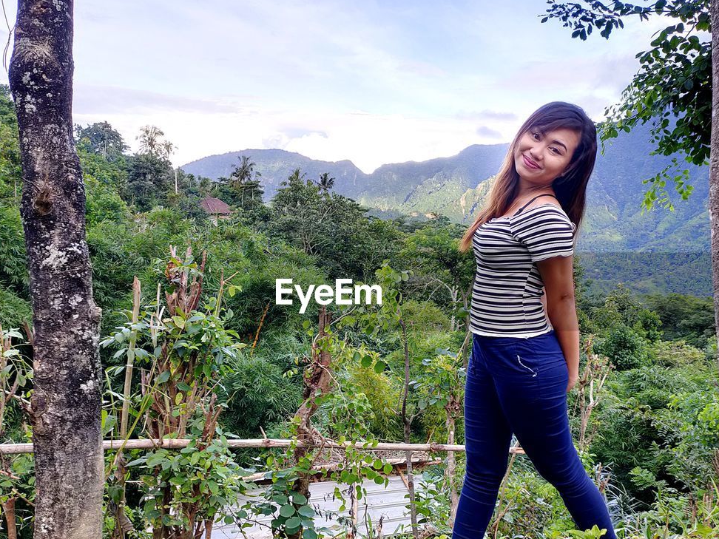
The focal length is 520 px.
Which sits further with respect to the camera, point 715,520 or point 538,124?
point 715,520

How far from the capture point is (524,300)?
4.31 ft

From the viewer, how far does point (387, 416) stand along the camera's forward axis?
27.3 feet

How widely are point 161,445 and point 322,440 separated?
1.86 feet

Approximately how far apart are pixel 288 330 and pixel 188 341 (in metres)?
12.2

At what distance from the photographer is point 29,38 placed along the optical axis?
4.71 ft

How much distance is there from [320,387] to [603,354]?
1375 centimetres

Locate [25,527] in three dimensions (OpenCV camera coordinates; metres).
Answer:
(-2.05, 1.59, 3.27)

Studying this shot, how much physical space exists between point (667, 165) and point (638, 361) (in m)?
12.6

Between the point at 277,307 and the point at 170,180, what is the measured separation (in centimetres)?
2361

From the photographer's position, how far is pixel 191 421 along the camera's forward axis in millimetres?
1936

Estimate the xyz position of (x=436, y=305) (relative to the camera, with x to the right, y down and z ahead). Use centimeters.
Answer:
(319, 151, 2120)

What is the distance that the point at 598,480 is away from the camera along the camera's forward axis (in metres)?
2.84

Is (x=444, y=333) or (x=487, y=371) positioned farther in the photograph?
(x=444, y=333)

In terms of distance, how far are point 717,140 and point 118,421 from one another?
272cm

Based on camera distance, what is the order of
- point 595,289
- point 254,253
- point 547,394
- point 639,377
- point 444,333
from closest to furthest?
point 547,394
point 639,377
point 444,333
point 254,253
point 595,289

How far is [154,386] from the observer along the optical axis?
6.22ft

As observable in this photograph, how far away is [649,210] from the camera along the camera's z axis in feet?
11.3

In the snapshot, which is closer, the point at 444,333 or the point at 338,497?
the point at 338,497

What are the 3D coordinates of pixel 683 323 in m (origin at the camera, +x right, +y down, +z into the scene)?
(17.24, 2.88, 26.49)

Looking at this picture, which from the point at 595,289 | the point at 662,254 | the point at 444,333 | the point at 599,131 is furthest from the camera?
the point at 662,254

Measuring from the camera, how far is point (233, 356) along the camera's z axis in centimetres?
195

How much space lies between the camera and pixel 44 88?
1433mm
